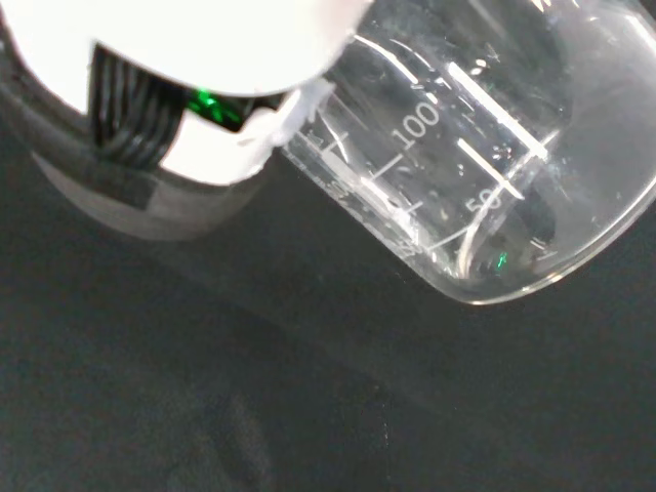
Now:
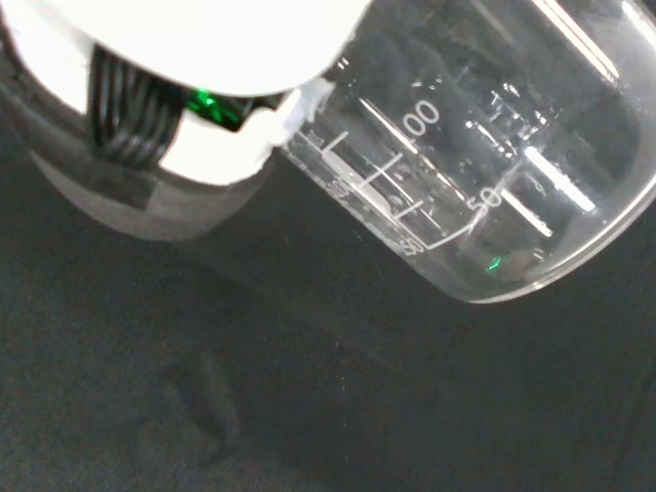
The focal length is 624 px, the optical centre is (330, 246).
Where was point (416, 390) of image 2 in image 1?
[468, 439]
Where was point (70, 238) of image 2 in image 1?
[102, 280]
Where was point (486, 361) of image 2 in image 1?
[546, 407]
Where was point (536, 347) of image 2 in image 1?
[604, 392]
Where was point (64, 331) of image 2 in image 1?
[94, 374]
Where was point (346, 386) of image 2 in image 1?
[389, 434]
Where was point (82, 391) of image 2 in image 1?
[111, 436]
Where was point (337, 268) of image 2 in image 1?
[374, 306]
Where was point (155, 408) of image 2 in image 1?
[185, 455]
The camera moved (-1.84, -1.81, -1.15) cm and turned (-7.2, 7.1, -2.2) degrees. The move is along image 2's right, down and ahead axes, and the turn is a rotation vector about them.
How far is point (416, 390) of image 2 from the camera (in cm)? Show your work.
In image 1: (468, 439)
Lens distortion: small
With the camera's turn undone = (468, 439) rotated by (7.2, -7.1, 2.2) degrees = (380, 357)
Shift in x = 380 - 416 = -36 px
Pixels from centre = 380 - 330 = 50 px
Depth = (focal length * move right - pixels from centre * move ahead) / shift = (624 * (-1.84) - 50 * (-1.15)) / (-36) = (-1148.16 - (-57.5)) / (-36) = -1090.66 / (-36) = 30.3 cm
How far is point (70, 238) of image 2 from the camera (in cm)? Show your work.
In image 1: (102, 280)
Lens distortion: small
With the camera's turn undone = (102, 280) rotated by (7.2, -7.1, 2.2) degrees = (9, 190)
Shift in x = 9 - 70 = -61 px
Pixels from centre = 9 - 330 = -321 px
Depth = (focal length * move right - pixels from centre * move ahead) / shift = (624 * (-1.84) - (-321) * (-1.15)) / (-61) = (-1148.16 - 369.15) / (-61) = -1517.31 / (-61) = 24.9 cm
